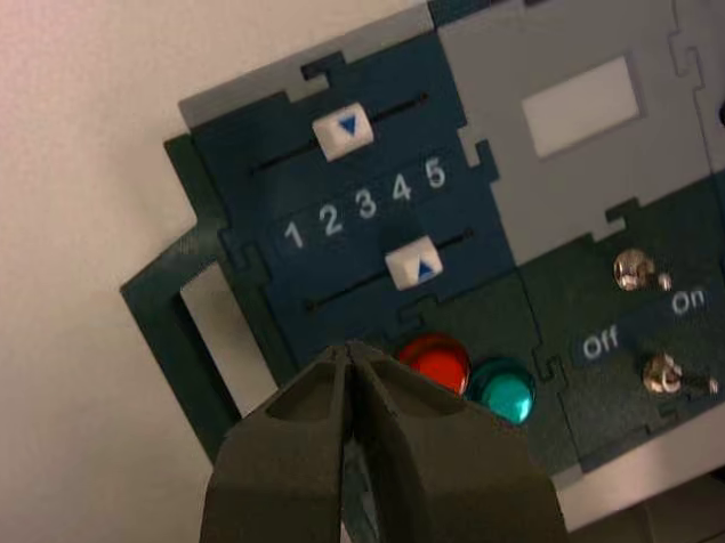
The z-distance from the camera to the top slider at column 344, row 131 is 7in.
The image puts the bottom slider at column 412, row 262 at a depth of 7in.
Going straight from pixel column 136, row 305 to the top slider at column 344, row 131 covers 4in.
Relative to the camera, the red button at column 436, row 361 sits at a depth of 8in.
For pixel column 136, row 305 versus pixel column 596, row 210, the deeper object is pixel column 596, row 210.
Pixel column 412, row 57 sits 7in from the camera.
